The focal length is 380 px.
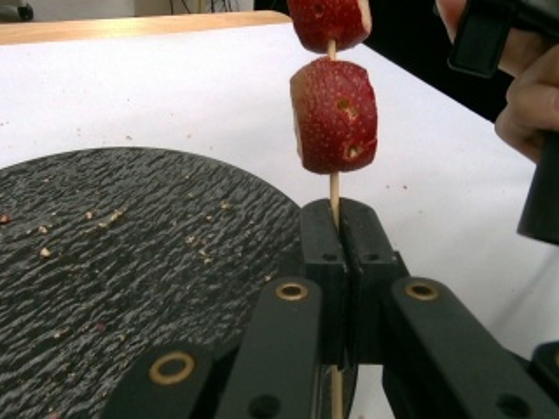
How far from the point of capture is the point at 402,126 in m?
0.362

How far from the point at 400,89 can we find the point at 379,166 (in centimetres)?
16.2

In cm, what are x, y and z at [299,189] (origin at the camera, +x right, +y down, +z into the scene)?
(1.5, -1.4, 27.1)

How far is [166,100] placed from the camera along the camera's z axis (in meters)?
0.320

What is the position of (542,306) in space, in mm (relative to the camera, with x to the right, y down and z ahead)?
(166, 61, 230)

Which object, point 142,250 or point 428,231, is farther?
point 428,231

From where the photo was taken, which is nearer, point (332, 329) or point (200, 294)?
point (332, 329)

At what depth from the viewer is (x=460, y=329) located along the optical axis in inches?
2.35

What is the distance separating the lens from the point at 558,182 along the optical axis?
116mm

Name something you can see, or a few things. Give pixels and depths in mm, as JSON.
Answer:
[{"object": "round black slate plate", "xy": [98, 262], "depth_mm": 189}]

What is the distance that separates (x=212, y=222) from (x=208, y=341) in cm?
7.0

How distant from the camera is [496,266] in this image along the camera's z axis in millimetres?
249

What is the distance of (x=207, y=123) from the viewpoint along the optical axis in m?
0.308

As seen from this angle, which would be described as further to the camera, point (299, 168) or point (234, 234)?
point (299, 168)

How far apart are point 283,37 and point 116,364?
1.381 feet

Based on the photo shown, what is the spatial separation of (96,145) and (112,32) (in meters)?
0.200

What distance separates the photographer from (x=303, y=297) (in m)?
0.070

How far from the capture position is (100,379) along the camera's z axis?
15.3 cm
